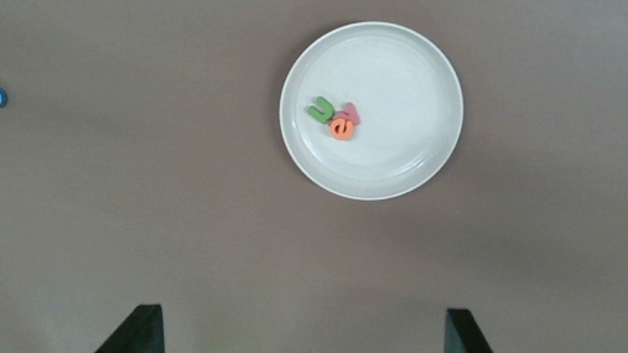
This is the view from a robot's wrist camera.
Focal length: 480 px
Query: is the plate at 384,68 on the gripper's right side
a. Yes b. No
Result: a
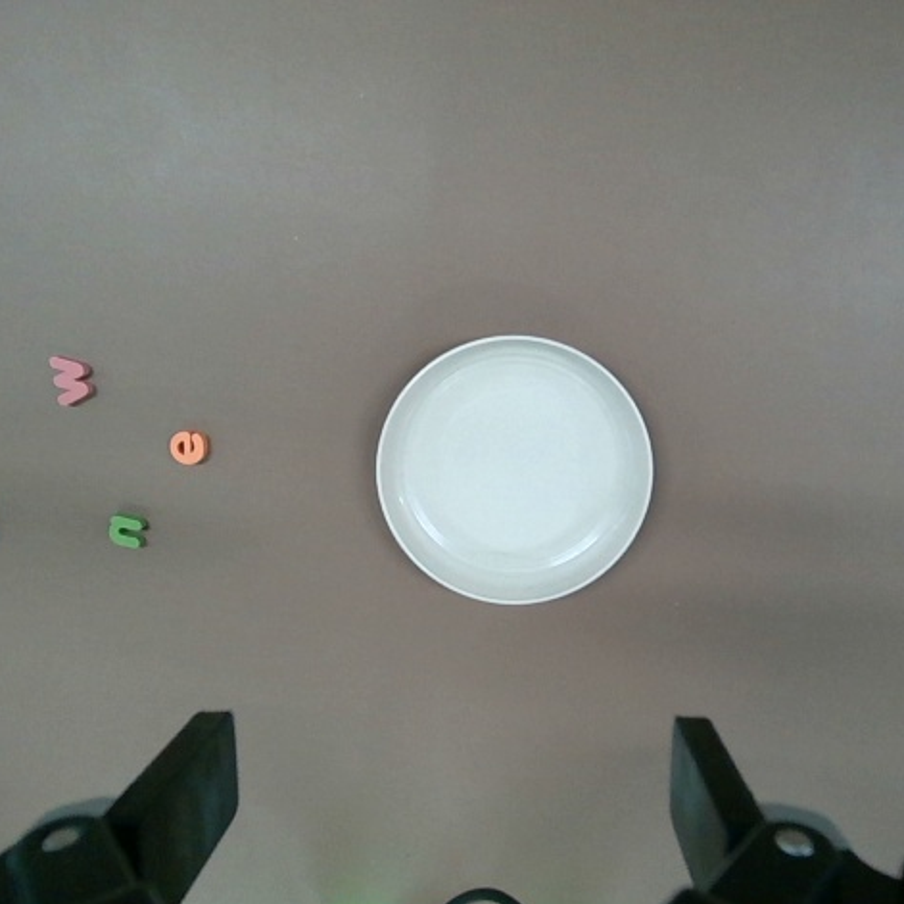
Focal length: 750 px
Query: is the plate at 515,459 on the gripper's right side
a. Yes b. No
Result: a
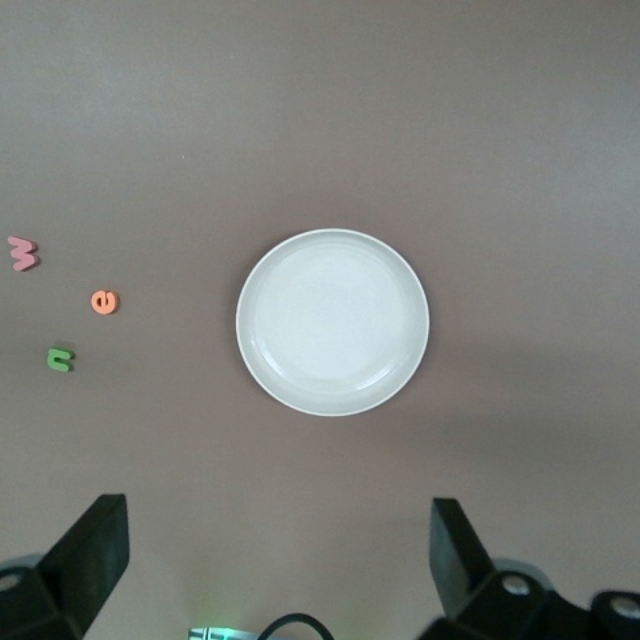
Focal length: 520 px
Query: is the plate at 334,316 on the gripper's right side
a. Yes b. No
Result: a
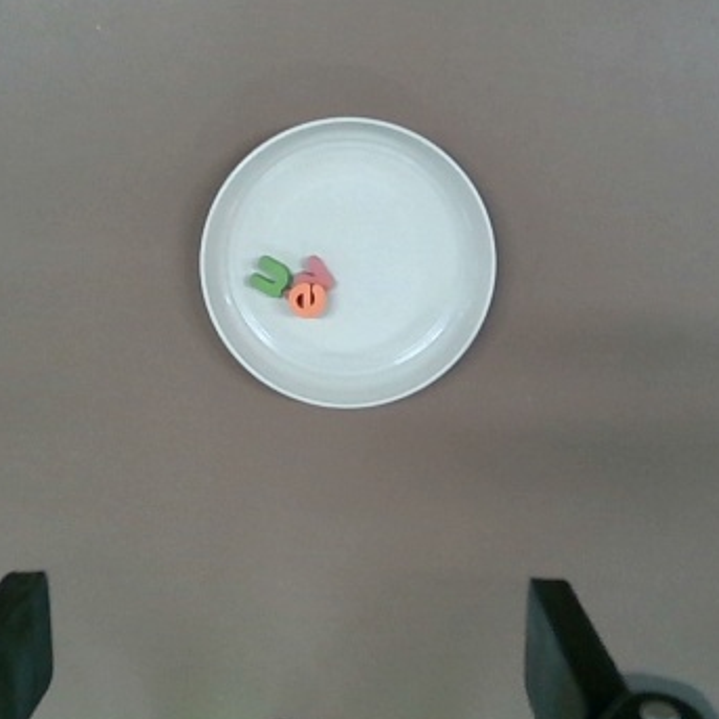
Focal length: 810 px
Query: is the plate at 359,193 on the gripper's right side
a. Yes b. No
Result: a
